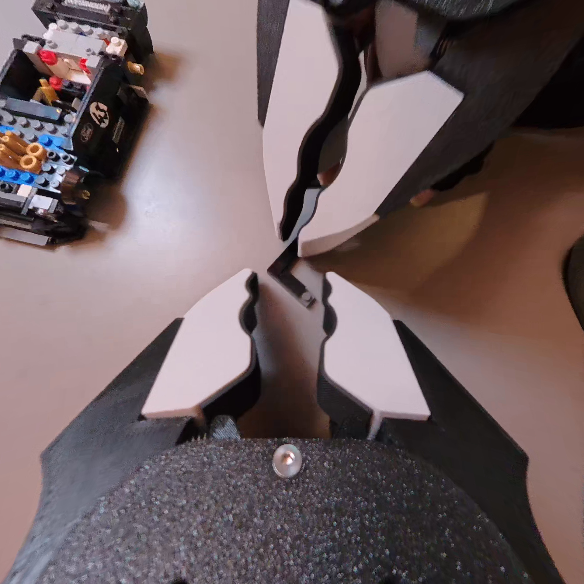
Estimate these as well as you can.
(1) In this picture, how far from the camera is pixel (524, 261)? Round it.
Solution: 0.16m, roughly.
(2) Report the depth value at the partly built black lego car at pixel (63, 126). Round it.
Solution: The camera is 0.14m from the partly built black lego car at pixel (63, 126).
(3) Can you estimate how far pixel (167, 220) is from the partly built black lego car at pixel (63, 126)? Round it.
Solution: roughly 0.07m
